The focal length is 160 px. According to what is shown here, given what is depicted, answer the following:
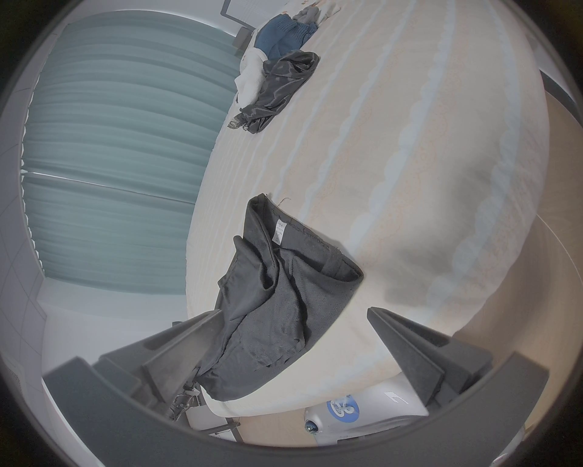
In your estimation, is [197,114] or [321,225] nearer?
[321,225]

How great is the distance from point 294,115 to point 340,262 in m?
0.253

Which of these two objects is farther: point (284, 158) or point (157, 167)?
point (157, 167)

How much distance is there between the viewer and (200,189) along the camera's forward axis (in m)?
1.093

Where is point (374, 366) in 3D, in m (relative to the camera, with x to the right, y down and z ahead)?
(0.067, 0.106, 0.094)

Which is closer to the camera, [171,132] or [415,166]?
[415,166]

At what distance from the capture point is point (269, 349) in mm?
166

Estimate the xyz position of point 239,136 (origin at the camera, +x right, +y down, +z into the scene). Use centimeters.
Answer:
(-17.9, -33.8, 47.8)

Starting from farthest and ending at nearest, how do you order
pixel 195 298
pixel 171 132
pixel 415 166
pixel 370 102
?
1. pixel 171 132
2. pixel 195 298
3. pixel 370 102
4. pixel 415 166

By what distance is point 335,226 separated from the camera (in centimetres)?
14.6

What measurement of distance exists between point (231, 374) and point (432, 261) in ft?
1.321

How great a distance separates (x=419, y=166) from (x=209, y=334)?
177 millimetres

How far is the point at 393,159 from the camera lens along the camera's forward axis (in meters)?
0.107

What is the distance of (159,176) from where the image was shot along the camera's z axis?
1201 mm

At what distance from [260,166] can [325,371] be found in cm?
33.6

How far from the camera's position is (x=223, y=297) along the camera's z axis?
0.977 ft

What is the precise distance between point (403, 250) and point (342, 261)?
4.8cm

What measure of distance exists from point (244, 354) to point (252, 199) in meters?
0.259

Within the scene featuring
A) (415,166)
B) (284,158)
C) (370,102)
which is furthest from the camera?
(284,158)

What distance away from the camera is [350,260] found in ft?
0.415

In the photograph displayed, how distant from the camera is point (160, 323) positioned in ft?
5.394

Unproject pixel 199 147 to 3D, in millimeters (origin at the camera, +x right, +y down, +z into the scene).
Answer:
(-876, -830, 1256)

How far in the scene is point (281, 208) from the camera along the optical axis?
220 millimetres
